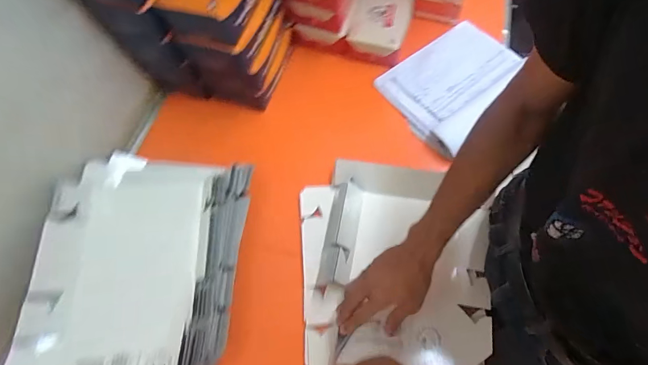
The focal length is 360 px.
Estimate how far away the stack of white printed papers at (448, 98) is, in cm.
77.5
